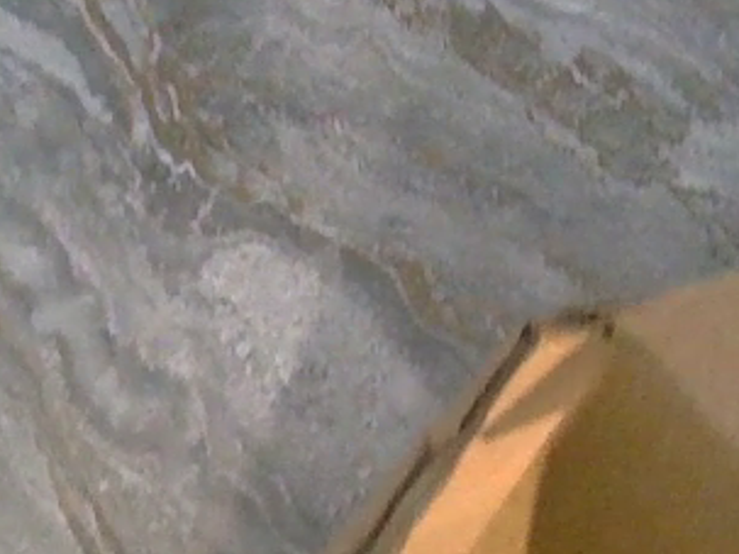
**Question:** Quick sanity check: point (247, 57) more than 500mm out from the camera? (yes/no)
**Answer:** No

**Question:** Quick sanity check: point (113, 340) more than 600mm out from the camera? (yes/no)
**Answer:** No

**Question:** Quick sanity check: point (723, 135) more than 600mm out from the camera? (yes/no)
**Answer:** No

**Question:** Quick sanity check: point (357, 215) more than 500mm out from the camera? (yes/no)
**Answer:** No

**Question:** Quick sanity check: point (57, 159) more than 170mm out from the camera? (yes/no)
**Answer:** Yes

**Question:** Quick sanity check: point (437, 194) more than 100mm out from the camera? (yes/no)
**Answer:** Yes

